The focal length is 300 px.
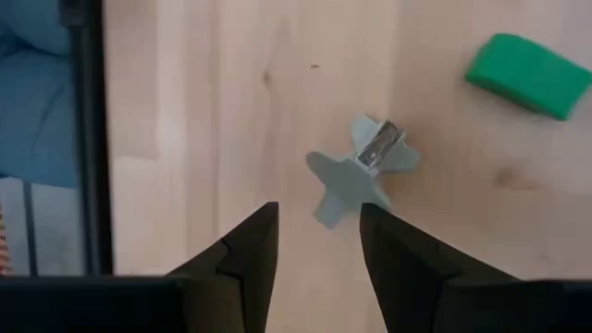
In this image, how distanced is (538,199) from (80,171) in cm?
26.4

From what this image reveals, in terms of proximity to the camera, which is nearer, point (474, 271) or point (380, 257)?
point (474, 271)

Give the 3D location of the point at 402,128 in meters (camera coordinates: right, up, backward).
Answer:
(0.049, 0.017, -0.136)

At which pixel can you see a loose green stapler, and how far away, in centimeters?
(527, 63), 10.4 centimeters

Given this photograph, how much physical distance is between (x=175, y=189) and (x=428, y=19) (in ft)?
0.539

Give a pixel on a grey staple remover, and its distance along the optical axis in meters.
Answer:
[361,171], 0.134 meters

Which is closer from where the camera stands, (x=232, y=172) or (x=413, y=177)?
(x=413, y=177)

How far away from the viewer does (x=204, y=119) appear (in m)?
0.173

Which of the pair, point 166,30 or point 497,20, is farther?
point 166,30

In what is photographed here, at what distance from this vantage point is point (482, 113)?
125 mm

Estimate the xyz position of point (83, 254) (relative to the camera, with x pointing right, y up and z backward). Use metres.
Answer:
(-0.155, -0.065, -0.218)

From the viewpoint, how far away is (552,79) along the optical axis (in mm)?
102

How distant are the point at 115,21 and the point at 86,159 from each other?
93 mm

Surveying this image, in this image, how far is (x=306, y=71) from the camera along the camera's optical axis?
0.149 metres

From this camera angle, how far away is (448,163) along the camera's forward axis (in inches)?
5.20

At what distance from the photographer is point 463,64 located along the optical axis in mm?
125

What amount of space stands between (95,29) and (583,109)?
25.4 cm

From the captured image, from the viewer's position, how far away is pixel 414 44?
0.131 meters

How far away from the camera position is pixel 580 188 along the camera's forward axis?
0.117 metres
